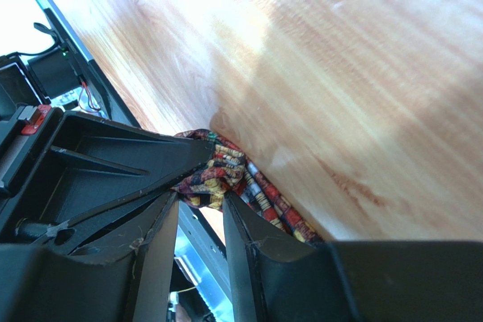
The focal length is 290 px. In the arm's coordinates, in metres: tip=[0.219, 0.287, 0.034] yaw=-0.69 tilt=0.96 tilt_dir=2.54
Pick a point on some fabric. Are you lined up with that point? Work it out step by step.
Fabric: at (230, 173)
Going straight down, the gripper lands at: (236, 169)
Error right in the image: about 0.005 m (measured in the arm's xy plane; from this camera angle, the point appears left of the landing spot)
Error up in the image: about 0.012 m
Image right, in the arm's axes = (cos(yaw), sin(yaw)) = (cos(-0.69), sin(-0.69)) = (0.771, -0.637)
Image up, in the arm's axes = (-sin(yaw), cos(yaw)) = (0.637, 0.771)
Move = error right * image right + error up * image up = 0.005 * (0.771, -0.637) + 0.012 * (0.637, 0.771) = (0.011, 0.006) m
Target = tip + move = (0.219, 0.287) + (0.011, 0.006) = (0.230, 0.293) m
Distance to move = sqrt(0.011^2 + 0.006^2) = 0.013 m
Lined up (within 0.02 m)? 0.013 < 0.02, so yes
